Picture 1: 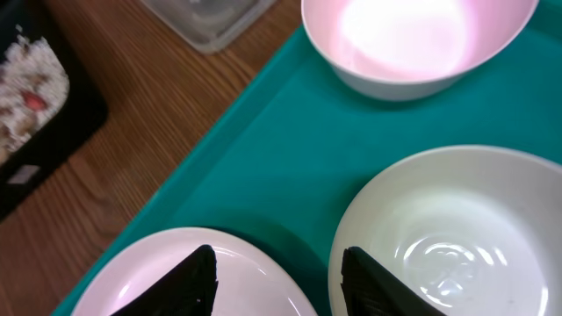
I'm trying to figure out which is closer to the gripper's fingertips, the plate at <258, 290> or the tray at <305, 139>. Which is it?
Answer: the plate
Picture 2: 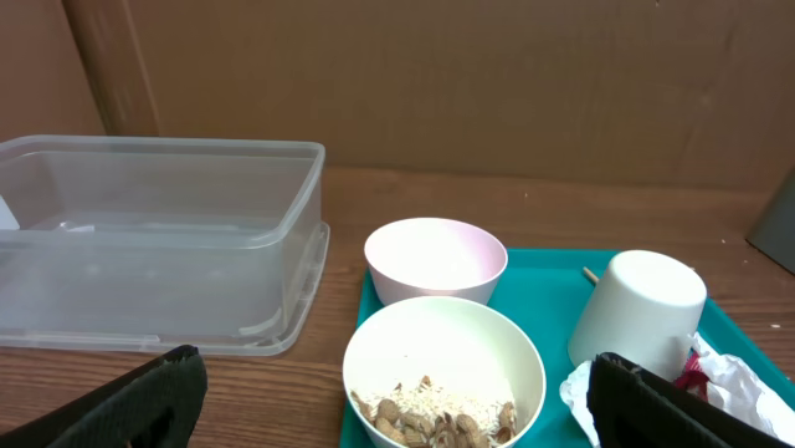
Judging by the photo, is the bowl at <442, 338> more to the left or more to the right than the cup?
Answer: left
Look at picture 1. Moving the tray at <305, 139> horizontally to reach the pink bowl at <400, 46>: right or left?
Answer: right
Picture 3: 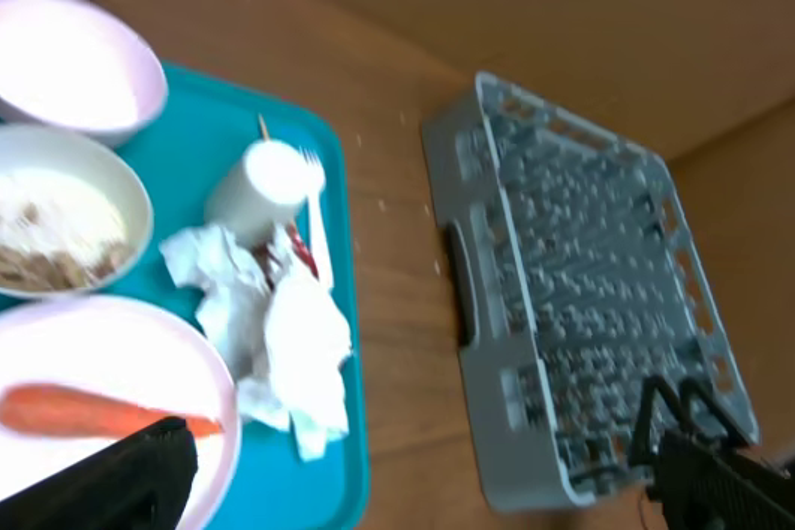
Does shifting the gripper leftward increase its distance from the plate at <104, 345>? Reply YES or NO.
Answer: NO
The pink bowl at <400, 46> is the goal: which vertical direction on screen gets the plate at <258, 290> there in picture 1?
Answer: up
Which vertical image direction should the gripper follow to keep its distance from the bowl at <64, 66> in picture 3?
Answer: down
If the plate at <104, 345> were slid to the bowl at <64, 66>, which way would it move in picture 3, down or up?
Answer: up
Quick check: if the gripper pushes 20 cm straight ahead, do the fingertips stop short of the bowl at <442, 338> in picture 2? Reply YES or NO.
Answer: NO
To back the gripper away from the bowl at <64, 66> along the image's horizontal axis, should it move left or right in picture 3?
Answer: right
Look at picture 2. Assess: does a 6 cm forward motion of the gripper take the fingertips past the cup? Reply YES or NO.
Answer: NO
